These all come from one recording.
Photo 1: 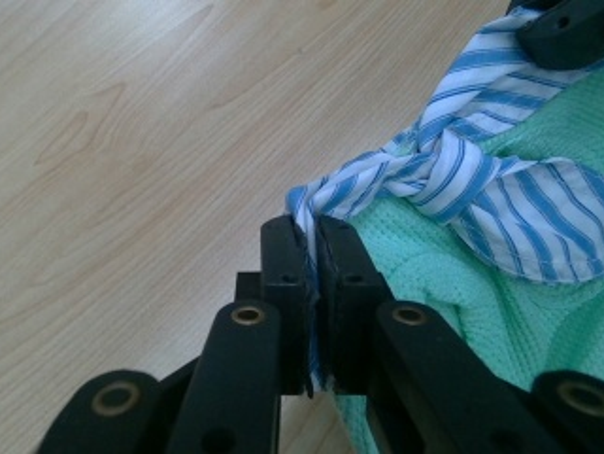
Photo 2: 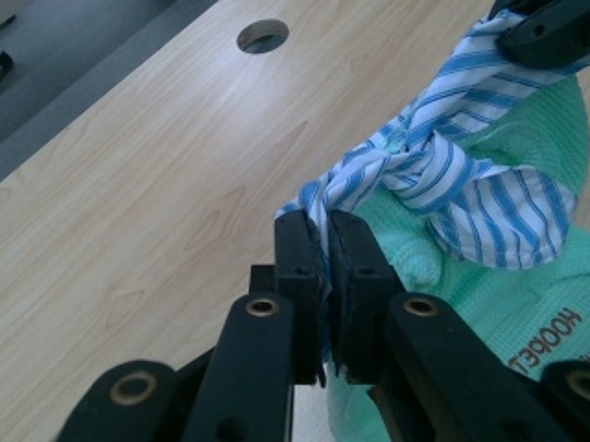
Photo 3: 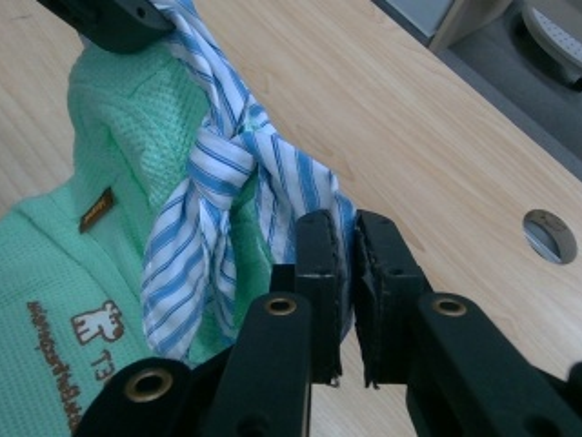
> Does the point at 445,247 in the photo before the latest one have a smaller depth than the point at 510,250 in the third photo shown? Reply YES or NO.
YES.
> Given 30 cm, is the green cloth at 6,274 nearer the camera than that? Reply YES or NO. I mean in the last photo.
YES.
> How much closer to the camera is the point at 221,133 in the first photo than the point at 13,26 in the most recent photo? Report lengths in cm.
9.5
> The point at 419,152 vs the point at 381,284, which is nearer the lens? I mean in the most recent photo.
point at 381,284
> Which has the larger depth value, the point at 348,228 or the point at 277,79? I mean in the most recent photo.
point at 277,79
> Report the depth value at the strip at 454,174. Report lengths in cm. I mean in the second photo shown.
10.2
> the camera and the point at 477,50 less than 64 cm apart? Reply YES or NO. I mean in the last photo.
NO.
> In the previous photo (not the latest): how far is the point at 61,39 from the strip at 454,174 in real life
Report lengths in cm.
168.7
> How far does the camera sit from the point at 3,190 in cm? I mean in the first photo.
17.9
